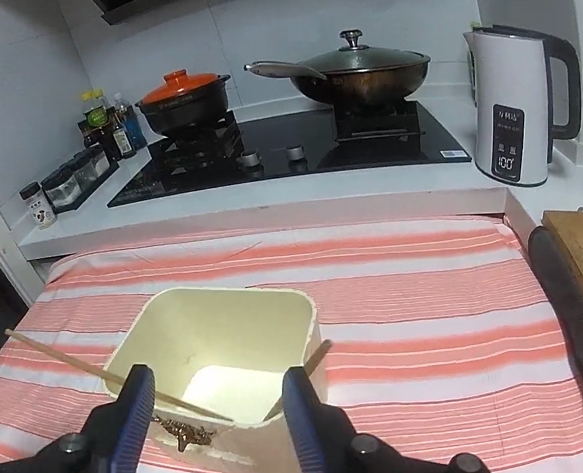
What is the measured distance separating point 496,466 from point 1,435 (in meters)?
0.588

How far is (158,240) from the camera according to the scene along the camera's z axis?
2.012 ft

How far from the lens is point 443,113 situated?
0.829 metres

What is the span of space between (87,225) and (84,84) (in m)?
0.631

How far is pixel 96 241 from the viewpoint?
2.137 ft

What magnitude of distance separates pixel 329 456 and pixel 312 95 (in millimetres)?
735

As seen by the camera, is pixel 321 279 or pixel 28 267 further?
pixel 28 267

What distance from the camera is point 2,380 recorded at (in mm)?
399

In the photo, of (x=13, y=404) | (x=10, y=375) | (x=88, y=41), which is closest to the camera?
(x=13, y=404)

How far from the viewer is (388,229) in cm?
54.7

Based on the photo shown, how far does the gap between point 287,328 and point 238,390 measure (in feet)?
0.318

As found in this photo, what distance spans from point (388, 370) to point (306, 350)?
15.1cm

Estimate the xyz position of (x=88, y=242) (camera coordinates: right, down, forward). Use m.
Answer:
(-0.412, 0.005, 0.656)

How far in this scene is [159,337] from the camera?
1.057ft

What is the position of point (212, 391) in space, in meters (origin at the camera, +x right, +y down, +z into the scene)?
(-0.080, 0.166, 0.354)

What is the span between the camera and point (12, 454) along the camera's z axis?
0.288m

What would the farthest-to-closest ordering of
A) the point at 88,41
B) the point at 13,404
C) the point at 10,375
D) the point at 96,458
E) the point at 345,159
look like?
the point at 88,41
the point at 345,159
the point at 10,375
the point at 13,404
the point at 96,458

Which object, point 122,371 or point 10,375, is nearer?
point 122,371

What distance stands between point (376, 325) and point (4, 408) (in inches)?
20.70

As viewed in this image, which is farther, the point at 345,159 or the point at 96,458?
the point at 345,159

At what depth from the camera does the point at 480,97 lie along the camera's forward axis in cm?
49.7

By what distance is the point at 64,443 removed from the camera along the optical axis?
0.061 meters

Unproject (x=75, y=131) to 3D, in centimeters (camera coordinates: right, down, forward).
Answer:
(-63.9, -34.5, 93.1)
